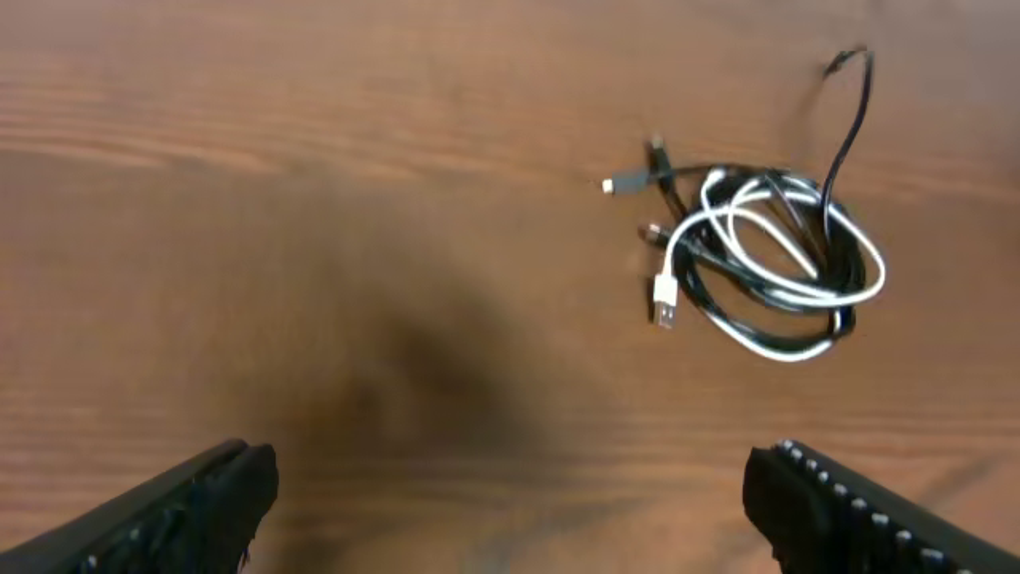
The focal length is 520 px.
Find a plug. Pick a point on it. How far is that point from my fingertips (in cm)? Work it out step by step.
Where the fingertips would meet: pixel (508, 471), depth ≈ 9.5 cm
Plug: pixel (666, 286), depth ≈ 27.8 cm
Ahead = object depth - fingertip depth = 27.8 - 9.5 = 18.3 cm
Right of the fingertips ≈ 8.3 cm
Down from the fingertips ≈ -3.5 cm
Straight-line distance = √(ahead² + right² + down²) = √(18.3² + 8.3² + (-3.5)²) = 20.4 cm
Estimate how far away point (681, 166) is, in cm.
34.0
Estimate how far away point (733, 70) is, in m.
0.409
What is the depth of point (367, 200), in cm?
28.0
